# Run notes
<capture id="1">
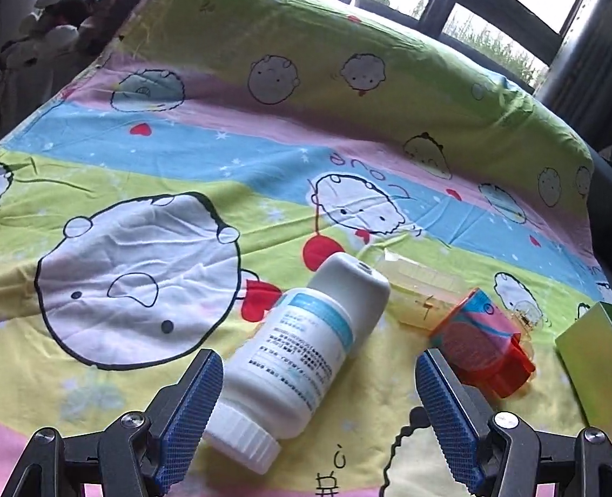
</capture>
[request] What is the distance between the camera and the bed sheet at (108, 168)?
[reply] About 27 cm
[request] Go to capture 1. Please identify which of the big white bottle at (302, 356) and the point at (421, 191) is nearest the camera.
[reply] The big white bottle at (302, 356)
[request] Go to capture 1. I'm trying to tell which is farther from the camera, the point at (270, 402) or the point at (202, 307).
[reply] The point at (202, 307)
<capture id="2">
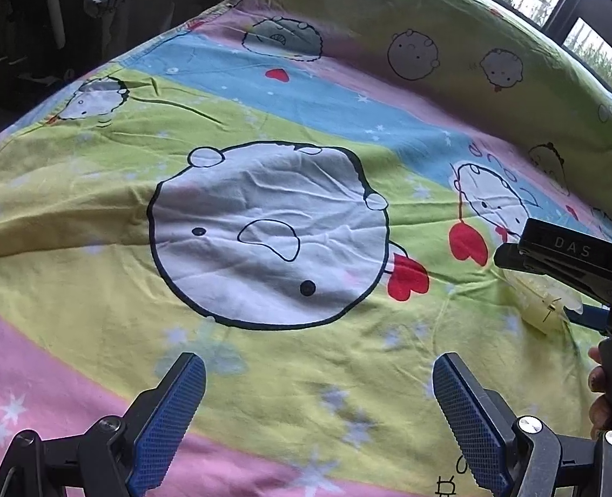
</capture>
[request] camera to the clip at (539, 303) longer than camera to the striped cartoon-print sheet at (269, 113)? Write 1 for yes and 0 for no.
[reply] 0
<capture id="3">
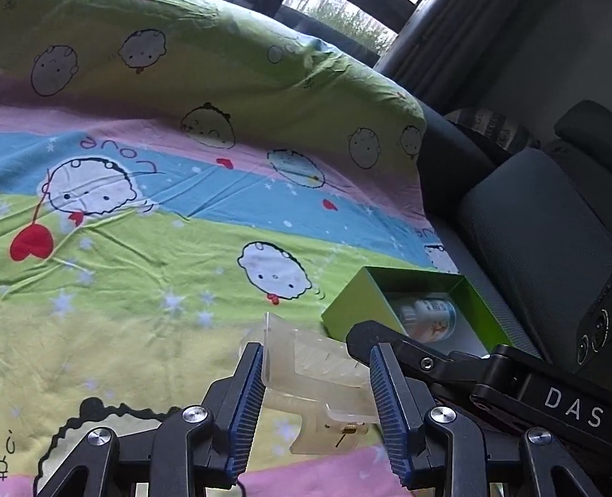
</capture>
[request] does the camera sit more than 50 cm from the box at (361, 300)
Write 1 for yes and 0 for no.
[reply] 0
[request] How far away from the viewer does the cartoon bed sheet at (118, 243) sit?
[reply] About 26 cm
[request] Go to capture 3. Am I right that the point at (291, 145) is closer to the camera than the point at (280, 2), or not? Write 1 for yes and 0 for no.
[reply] 1
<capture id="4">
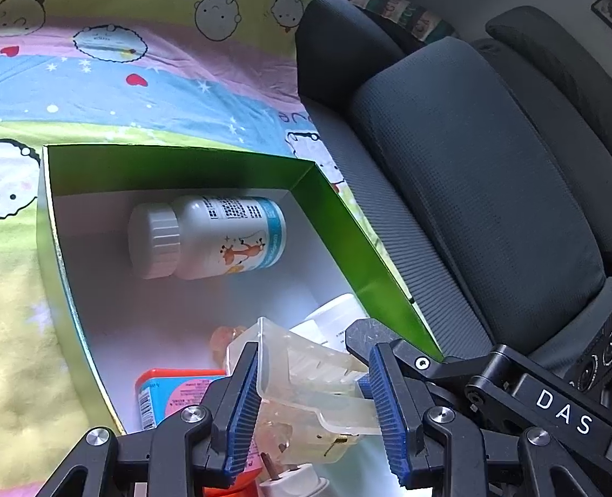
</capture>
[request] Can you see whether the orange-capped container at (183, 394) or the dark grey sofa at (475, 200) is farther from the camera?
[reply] The dark grey sofa
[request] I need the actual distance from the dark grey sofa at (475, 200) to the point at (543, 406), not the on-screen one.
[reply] About 58 cm
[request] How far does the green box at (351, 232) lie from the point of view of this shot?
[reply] About 25 cm
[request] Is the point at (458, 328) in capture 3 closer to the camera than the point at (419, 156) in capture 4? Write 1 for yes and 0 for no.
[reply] 1
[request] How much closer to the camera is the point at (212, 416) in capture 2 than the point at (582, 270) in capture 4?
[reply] 39 cm
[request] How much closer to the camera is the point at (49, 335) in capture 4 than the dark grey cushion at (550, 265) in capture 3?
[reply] 51 cm
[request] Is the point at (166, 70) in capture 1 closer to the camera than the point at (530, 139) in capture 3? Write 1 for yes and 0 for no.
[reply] 1
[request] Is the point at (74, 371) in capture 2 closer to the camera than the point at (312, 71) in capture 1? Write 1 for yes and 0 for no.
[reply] 1
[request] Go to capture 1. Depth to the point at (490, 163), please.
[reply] About 54 cm
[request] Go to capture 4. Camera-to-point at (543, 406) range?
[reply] About 7 cm
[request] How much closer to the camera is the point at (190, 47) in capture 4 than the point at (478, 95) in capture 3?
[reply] 85 cm
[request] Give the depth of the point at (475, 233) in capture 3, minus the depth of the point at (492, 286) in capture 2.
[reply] 56 cm
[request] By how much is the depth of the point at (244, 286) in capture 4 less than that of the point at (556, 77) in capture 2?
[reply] 14 cm
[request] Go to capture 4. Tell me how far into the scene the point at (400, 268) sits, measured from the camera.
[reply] About 44 cm
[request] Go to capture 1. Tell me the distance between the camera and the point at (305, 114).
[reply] About 47 cm
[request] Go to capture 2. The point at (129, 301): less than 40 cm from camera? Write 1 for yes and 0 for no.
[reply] 1
